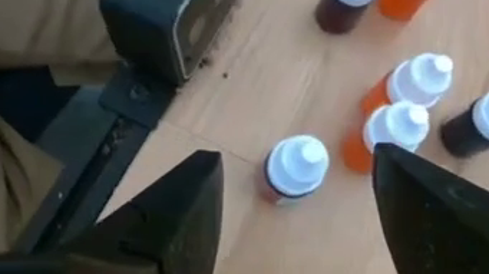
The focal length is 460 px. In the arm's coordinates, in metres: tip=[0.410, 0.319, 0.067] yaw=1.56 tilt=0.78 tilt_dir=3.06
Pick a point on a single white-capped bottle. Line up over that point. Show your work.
Single white-capped bottle: pixel (296, 168)
Going straight down, the gripper lands at: (281, 188)
Error right in the picture: about 0.004 m
Error up in the picture: about 0.004 m
Picture right, in the arm's axes = (cos(yaw), sin(yaw)) = (cos(1.56), sin(1.56)) = (0.011, 1.000)
Picture up, in the arm's axes = (-sin(yaw), cos(yaw)) = (-1.000, 0.011)
Move = error right * picture right + error up * picture up = 0.004 * (0.011, 1.000) + 0.004 * (-1.000, 0.011) = (-0.004, 0.004) m
Target = tip + move = (0.410, 0.319) + (-0.004, 0.004) = (0.406, 0.323) m
Distance to move = sqrt((-0.004)^2 + 0.004^2) = 0.006 m
Lined up already (within 0.02 m)? 0.006 < 0.02, so yes
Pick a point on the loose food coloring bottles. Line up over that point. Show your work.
Loose food coloring bottles: pixel (420, 79)
Going straight down, the gripper lands at: (281, 188)
Error right in the picture: about 0.045 m
Error up in the picture: about 0.033 m
Picture right, in the arm's axes = (cos(yaw), sin(yaw)) = (cos(1.56), sin(1.56)) = (0.011, 1.000)
Picture up, in the arm's axes = (-sin(yaw), cos(yaw)) = (-1.000, 0.011)
Move = error right * picture right + error up * picture up = 0.045 * (0.011, 1.000) + 0.033 * (-1.000, 0.011) = (-0.033, 0.045) m
Target = tip + move = (0.410, 0.319) + (-0.033, 0.045) = (0.377, 0.364) m
Distance to move = sqrt((-0.033)^2 + 0.045^2) = 0.056 m
Lined up already (within 0.02 m)? 0.056 >= 0.02, so no
